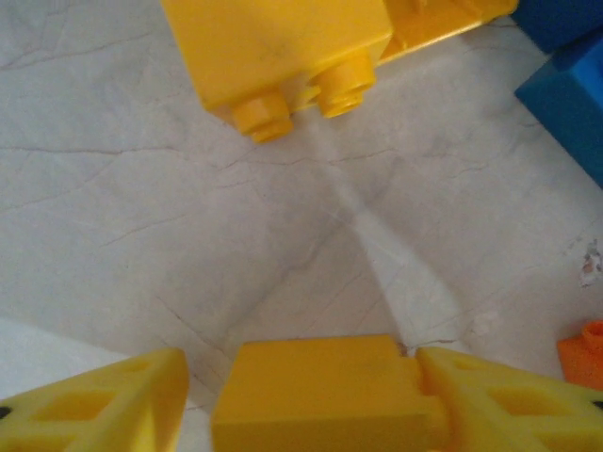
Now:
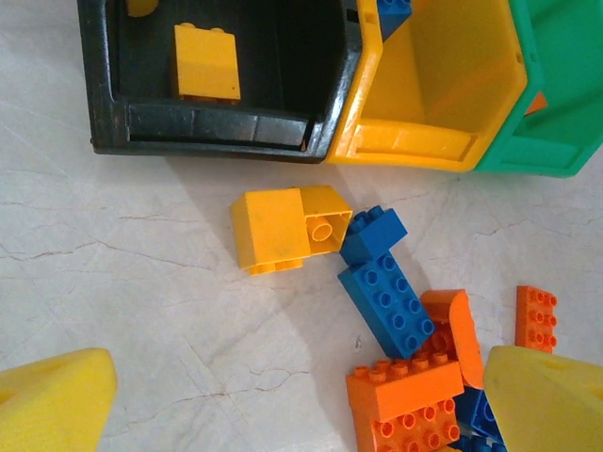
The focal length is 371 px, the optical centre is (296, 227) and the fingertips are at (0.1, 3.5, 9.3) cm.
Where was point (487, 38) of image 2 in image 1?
out of view
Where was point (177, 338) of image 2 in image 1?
[146, 302]
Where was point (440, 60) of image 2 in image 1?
out of view
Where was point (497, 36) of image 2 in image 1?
out of view
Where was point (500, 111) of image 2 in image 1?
out of view
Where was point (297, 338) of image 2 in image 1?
[415, 268]
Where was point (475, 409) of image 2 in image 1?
out of view
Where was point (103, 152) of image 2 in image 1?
out of view
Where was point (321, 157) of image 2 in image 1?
out of view
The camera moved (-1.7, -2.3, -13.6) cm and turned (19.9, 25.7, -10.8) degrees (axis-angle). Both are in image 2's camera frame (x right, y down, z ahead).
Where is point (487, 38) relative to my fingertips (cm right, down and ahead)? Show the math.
In image 1: out of view, so can't triangulate
Estimated depth ≈ 24.1 cm
Right of the camera ≈ 12.6 cm
Down from the camera ≈ -12.5 cm
Offset = (right, down, depth) - fingertips = (12.6, -12.5, 24.1) - (0.1, 3.5, 9.3) = (12.5, -16.0, 14.8) cm
Between the fingers? no
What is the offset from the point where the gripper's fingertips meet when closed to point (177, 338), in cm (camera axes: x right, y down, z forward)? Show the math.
In image 1: (146, 302)
Lens distortion: small
Corrected for the turn = (146, 302) rotated by (-19.9, -25.7, 10.8) degrees = (-209, 452)
Shift in x = -209 - 177 = -386 px
Pixels from centre = -209 - 296 = -505 px
Depth = (focal length · move right - pixels from centre · move ahead) / shift = (371 · (-1.7) - (-505) · (-13.6)) / (-386) = (-630.7 - 6868) / (-386) = -7498.7 / (-386) = 19.4 cm
Right of the camera = (x - centre x) · depth / focal length = (177 - 296) · 19.4 / 371 = -6.2 cm
Down from the camera = (y - centre y) · depth / focal length = (338 - 227) · 19.4 / 371 = 5.8 cm
Offset = (right, down, depth) - fingertips = (-6.2, 5.8, 19.4) - (0.1, 3.5, 9.3) = (-6.3, 2.3, 10.1) cm
Between the fingers? no
